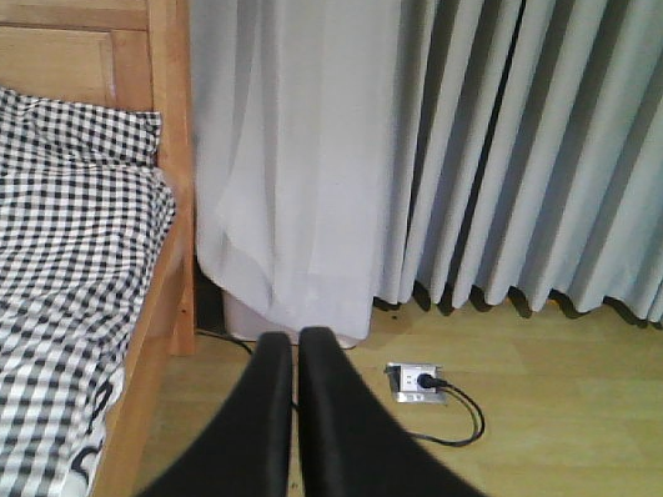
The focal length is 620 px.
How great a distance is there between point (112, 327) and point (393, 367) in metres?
0.857

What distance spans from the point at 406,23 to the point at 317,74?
8.56 inches

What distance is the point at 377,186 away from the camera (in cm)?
130.7

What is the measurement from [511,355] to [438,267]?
0.887 feet

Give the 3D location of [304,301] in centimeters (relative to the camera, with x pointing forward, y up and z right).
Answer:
(139.1, -11.9, -6.1)

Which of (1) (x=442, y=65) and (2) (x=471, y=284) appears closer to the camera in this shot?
(1) (x=442, y=65)

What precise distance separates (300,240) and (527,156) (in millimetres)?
567

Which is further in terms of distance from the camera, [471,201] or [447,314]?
[447,314]

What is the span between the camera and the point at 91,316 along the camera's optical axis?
725 mm

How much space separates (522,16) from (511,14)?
23 mm

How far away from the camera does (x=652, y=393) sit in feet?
4.945

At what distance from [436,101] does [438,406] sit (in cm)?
66.7

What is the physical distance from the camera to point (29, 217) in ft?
2.938

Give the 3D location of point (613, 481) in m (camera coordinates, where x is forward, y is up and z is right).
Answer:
(1.287, -0.456, 0.552)

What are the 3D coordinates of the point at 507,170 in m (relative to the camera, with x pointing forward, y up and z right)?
(1.497, 0.186, 0.417)

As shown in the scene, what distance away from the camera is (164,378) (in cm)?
137.6

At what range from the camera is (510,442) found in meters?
1.340

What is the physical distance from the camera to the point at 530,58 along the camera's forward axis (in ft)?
4.281

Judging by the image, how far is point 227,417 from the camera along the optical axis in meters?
0.087

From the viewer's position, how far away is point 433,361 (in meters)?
1.520

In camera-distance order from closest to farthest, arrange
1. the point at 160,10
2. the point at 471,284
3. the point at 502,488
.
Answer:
the point at 160,10
the point at 502,488
the point at 471,284

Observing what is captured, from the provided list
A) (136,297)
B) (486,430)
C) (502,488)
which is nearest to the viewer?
(136,297)

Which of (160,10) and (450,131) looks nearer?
(160,10)
